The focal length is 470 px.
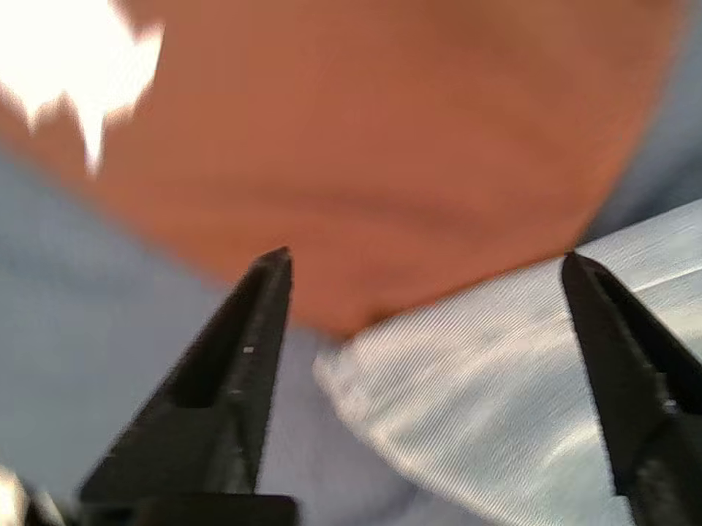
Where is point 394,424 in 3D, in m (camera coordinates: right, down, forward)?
(0.020, 0.073, 0.212)

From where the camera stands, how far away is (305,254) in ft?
0.738

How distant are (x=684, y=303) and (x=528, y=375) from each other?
0.070 metres

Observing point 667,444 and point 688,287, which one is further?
point 688,287

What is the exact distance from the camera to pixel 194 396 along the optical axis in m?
0.074

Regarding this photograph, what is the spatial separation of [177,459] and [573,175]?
0.575 feet

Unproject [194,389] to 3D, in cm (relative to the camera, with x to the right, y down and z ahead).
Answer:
(-2.4, 1.9, 7.4)

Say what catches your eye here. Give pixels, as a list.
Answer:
- brown shirt (359, 147)

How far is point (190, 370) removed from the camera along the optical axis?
0.077 meters

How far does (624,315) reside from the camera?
0.086m

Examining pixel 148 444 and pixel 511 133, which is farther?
pixel 511 133

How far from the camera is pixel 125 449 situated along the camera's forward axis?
64 millimetres

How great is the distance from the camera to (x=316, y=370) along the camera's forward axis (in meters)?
0.252

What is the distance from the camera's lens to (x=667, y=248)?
17.3 centimetres

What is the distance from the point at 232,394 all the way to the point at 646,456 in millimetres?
67

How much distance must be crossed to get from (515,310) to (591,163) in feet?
0.222

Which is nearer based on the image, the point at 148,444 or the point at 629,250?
the point at 148,444

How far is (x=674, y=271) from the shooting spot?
17.4 cm
